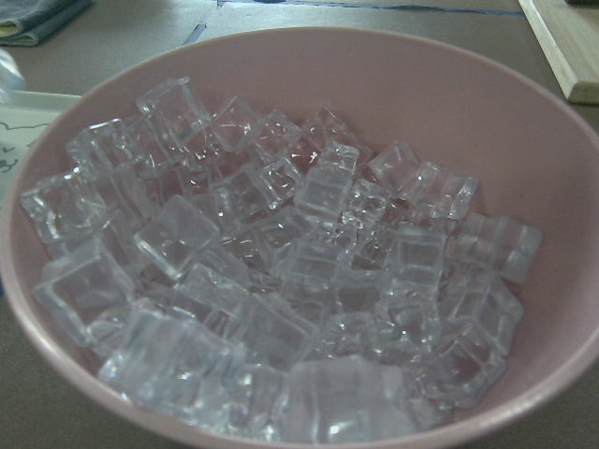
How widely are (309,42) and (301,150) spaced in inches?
2.14

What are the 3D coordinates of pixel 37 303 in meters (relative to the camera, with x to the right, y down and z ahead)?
(-0.067, 0.020, 0.111)

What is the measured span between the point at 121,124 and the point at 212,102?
5.1 centimetres

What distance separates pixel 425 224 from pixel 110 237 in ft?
0.450

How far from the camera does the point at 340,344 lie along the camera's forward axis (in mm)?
160

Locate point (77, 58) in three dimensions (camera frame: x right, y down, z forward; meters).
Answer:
(-0.211, -0.160, 0.412)

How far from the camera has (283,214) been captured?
20.6cm

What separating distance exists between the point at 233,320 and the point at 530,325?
105 mm

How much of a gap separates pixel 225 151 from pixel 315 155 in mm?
46

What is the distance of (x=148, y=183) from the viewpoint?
0.190m

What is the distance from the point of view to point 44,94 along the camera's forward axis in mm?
347

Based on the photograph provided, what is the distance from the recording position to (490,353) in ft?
0.490

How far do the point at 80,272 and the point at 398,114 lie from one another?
0.550ft

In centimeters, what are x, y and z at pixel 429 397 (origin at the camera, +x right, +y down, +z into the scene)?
(4.2, 5.5, 14.0)

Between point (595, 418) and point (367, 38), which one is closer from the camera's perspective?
point (595, 418)

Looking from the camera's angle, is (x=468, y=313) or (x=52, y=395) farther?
(x=52, y=395)

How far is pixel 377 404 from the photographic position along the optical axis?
0.343 ft

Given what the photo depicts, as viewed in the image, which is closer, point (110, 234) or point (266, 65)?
point (110, 234)

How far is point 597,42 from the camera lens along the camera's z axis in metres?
0.380

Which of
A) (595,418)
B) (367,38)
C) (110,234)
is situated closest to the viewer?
(110,234)

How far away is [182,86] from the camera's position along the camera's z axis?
209 mm

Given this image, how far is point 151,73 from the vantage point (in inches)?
7.80

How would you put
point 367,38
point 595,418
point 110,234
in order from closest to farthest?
point 110,234, point 595,418, point 367,38
